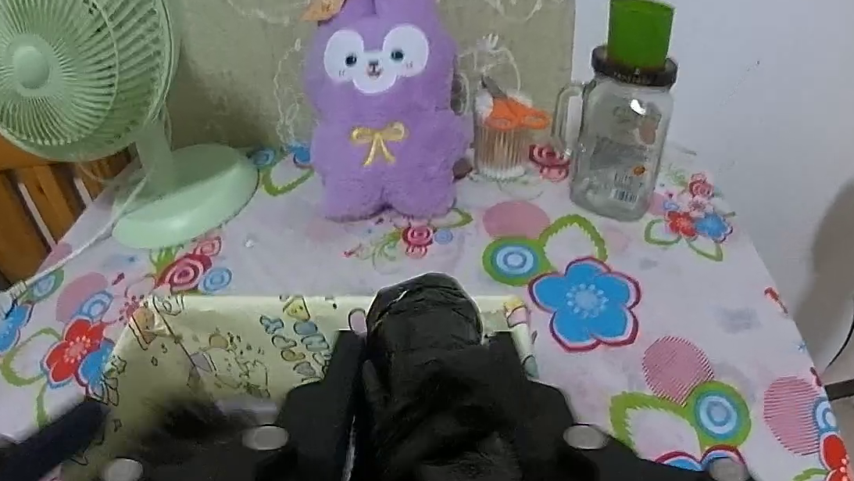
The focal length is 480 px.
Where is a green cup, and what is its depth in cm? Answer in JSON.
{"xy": [641, 33], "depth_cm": 31.8}
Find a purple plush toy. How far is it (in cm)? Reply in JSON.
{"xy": [384, 95], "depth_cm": 38.7}
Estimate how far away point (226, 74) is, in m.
0.500
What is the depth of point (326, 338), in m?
0.228
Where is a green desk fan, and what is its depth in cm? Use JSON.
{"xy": [60, 56], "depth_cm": 25.5}
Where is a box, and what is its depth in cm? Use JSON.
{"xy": [240, 339], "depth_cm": 23.0}
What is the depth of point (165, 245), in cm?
41.5
